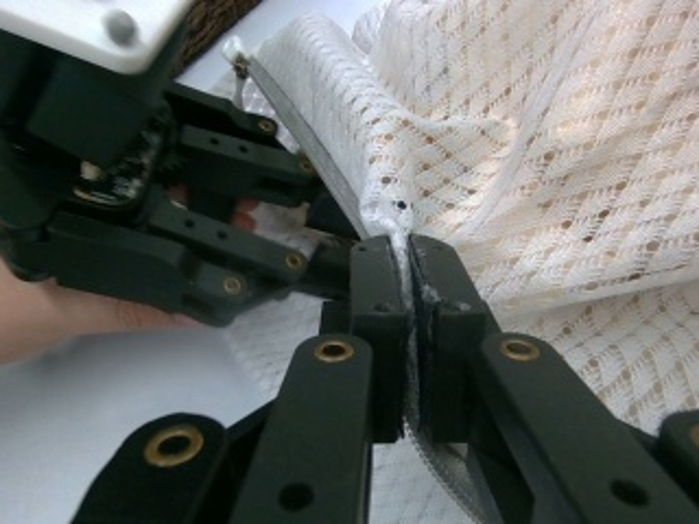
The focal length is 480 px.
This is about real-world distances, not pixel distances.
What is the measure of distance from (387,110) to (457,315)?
0.265ft

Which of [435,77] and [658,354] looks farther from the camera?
[435,77]

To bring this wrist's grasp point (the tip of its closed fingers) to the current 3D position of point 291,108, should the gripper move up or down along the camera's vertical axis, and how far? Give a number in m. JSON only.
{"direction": "up", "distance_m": 0.062}

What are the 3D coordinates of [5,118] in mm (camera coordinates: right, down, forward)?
(-86, -36, 121)

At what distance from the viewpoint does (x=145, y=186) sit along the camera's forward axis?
14.3cm

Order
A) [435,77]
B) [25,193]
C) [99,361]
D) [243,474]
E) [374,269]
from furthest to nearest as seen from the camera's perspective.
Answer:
[99,361]
[435,77]
[25,193]
[374,269]
[243,474]

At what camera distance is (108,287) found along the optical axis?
144 millimetres

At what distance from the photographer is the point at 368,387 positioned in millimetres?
64

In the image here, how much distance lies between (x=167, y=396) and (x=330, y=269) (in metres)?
0.104

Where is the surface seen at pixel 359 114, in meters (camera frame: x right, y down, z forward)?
(0.003, -0.042, 0.135)

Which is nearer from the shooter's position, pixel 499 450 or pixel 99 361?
pixel 499 450

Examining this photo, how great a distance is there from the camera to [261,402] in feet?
0.647

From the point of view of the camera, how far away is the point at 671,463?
53 millimetres

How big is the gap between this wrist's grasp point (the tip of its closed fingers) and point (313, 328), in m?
0.099

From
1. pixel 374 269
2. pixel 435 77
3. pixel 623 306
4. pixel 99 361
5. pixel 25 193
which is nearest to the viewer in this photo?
pixel 374 269

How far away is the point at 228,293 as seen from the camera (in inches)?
5.85

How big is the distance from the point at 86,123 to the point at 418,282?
0.297 ft

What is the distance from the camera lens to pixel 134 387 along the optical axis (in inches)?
8.80

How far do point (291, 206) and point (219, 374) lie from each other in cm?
8.2

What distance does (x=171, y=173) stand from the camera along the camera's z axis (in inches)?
6.39

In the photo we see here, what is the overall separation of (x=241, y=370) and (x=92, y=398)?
0.262ft

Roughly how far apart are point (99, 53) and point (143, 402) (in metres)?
0.170

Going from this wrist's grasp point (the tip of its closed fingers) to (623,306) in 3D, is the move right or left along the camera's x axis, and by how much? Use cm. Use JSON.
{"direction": "right", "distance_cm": 7.7}

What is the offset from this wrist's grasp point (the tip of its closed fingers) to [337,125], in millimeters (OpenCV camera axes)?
(-17, -48, 32)

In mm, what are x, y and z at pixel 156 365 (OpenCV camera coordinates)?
(-90, 48, 224)

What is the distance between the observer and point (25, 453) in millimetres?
229

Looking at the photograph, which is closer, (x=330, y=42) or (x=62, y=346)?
(x=330, y=42)
